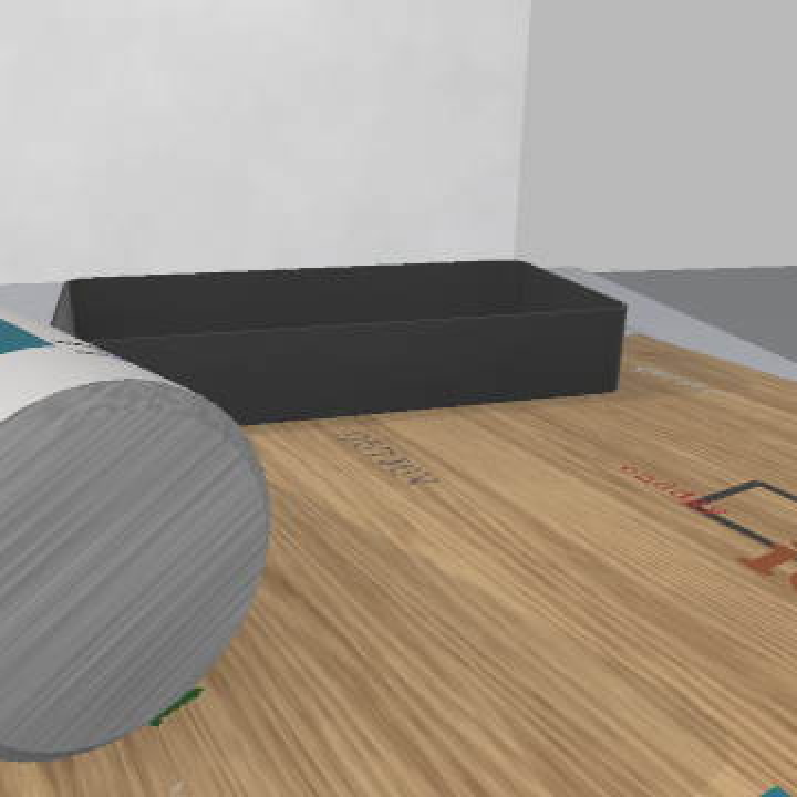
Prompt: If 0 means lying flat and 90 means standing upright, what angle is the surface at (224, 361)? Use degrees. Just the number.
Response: 90

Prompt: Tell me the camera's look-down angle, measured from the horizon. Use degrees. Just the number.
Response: 20

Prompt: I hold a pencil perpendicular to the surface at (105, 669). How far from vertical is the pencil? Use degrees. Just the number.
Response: 90

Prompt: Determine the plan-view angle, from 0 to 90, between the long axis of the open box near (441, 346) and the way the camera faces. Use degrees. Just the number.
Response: 72

